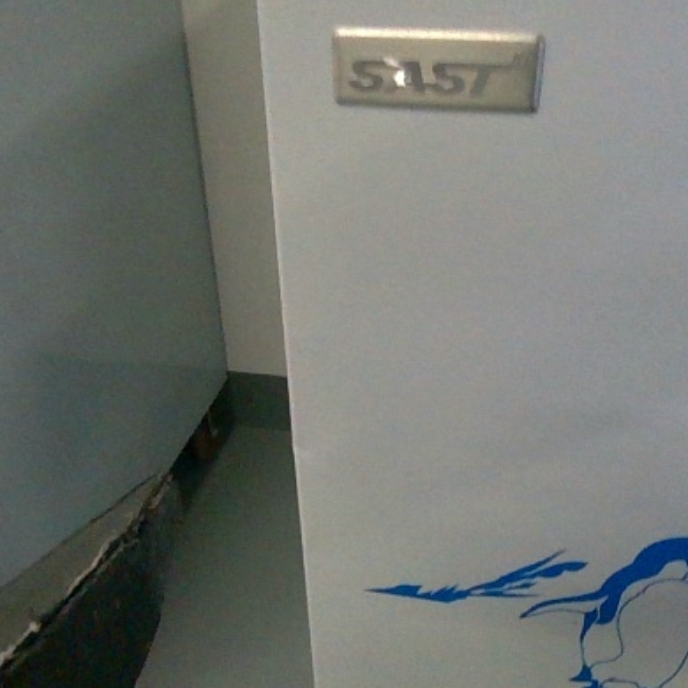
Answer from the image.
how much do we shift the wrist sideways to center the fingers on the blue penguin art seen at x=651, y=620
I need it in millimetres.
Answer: Right 127 millimetres.
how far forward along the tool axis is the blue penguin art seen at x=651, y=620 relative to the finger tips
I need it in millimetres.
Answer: Roughly 173 millimetres.
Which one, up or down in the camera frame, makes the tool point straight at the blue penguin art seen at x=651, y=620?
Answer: Down.
